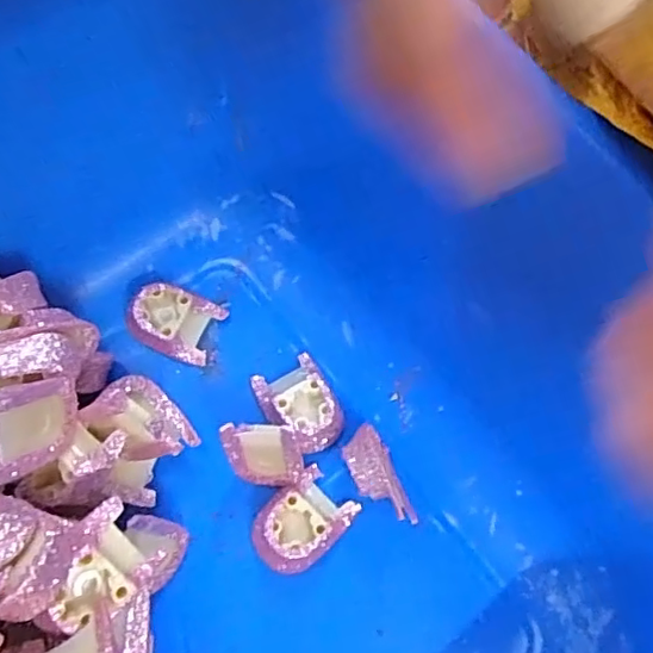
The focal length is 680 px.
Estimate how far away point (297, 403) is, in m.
0.379
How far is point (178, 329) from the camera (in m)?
0.388
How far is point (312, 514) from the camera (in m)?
0.357
